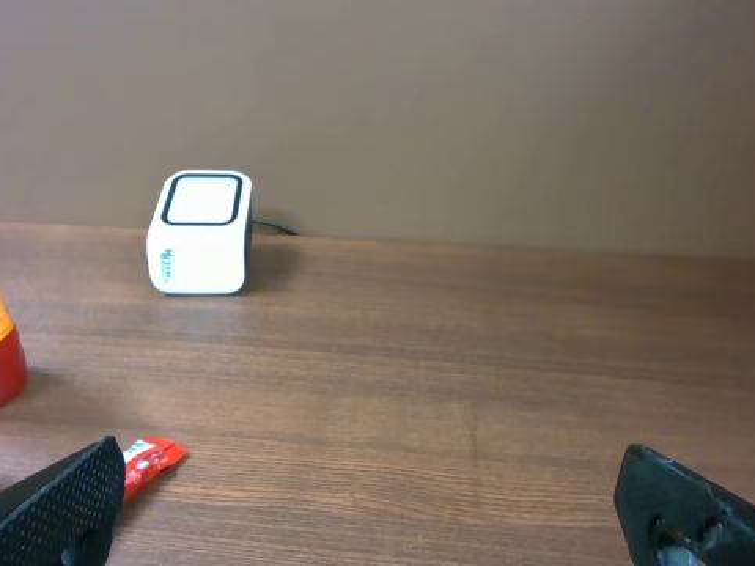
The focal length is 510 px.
which way from the gripper is the thin red packet in the image, left or right?
left
To get to the thin red packet, does the white scanner need to travel up or down in the frame?
down
Suppose the thin red packet doesn't move. Would the white scanner have to travel farther from the camera or closer to the camera to reach it?
closer
Which side of the frame should the white scanner be slid toward to align with the gripper?
right
